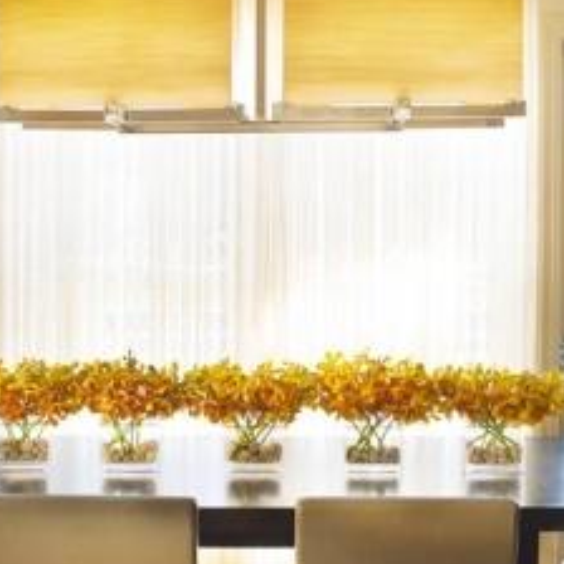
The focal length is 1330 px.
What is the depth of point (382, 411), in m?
3.404
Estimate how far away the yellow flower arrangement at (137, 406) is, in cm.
340.6
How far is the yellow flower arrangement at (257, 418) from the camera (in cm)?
344.1
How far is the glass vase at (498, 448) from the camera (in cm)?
357.2
